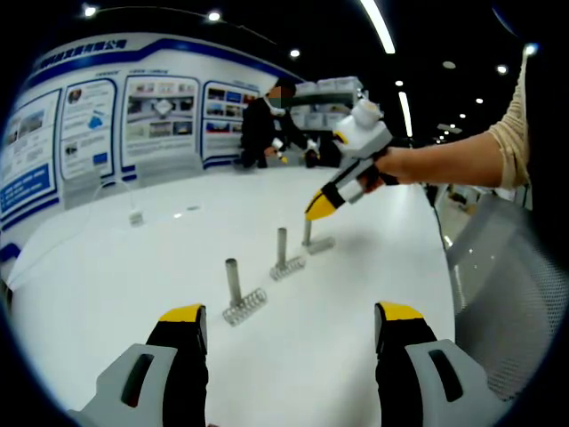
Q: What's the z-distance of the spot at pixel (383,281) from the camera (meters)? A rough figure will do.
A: 0.23 meters
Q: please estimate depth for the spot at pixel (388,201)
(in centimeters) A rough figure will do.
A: 65 centimeters
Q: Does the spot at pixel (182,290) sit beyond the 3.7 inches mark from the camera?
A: yes
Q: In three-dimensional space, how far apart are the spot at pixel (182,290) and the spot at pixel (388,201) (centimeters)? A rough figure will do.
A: 71 centimeters
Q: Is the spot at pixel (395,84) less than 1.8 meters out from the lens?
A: no
